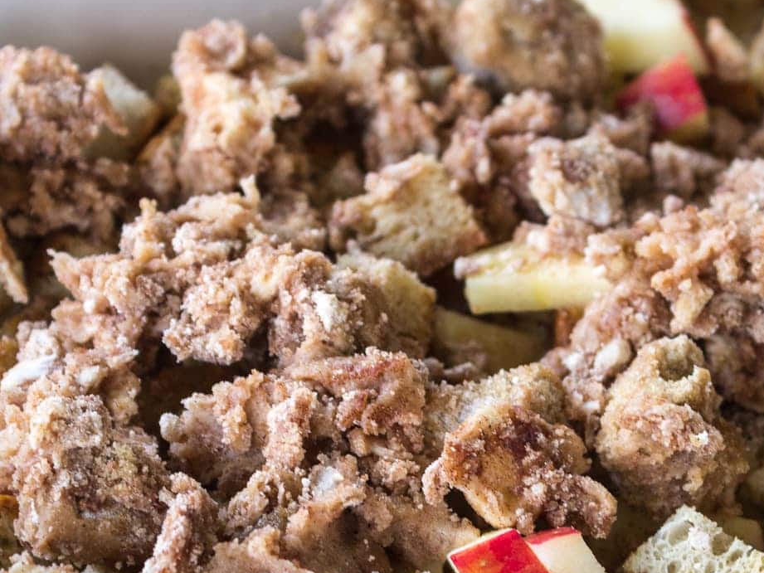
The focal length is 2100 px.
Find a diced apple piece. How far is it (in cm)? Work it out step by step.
Position in the image: (527, 279)
Edges: (458, 277), (610, 282)
Size in the image = sqrt((610 - 458)**2 + (282 - 277)**2) = 152 px
True size ~ 2.3 cm
Distance from the camera = focal length * true size / size in the image = 2100 * 2.3 / 152 = 31.8 cm
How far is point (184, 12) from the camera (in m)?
0.369
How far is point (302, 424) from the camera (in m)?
0.286
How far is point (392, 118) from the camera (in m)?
0.340
